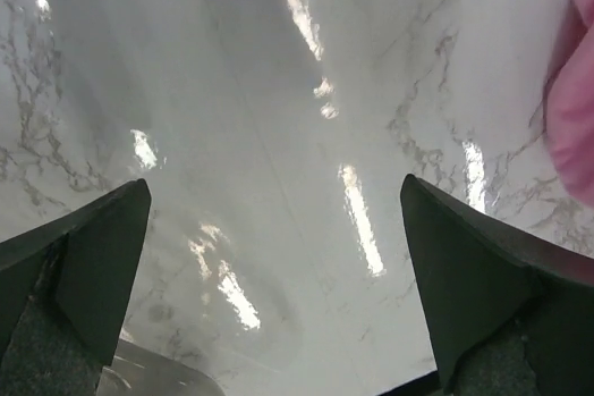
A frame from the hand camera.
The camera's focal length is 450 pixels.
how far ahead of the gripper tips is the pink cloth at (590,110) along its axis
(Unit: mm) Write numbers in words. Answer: fifty millimetres
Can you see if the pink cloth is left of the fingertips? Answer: no
